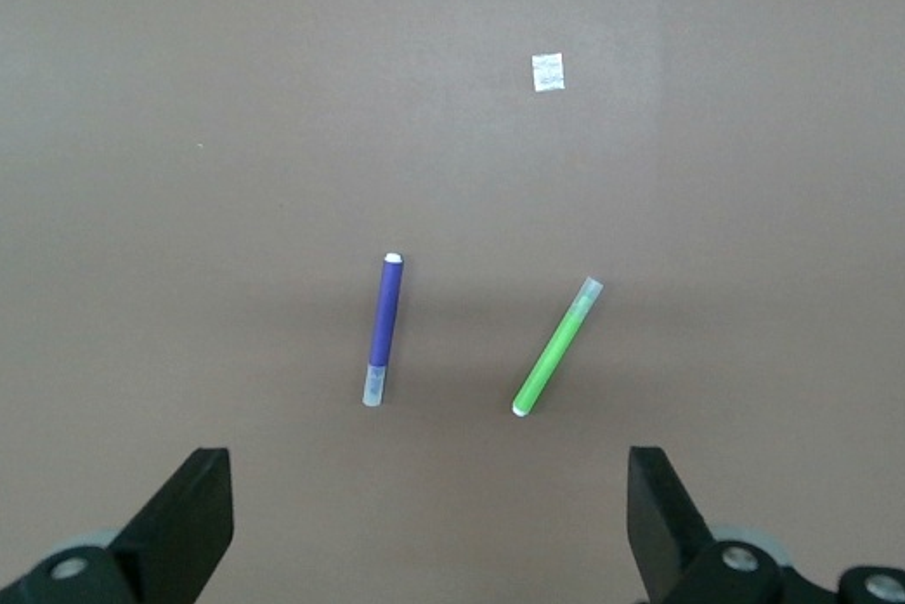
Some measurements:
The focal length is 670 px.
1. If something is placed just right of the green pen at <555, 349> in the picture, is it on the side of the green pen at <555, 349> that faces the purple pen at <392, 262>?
no
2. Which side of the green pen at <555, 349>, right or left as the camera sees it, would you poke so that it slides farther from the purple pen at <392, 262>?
left
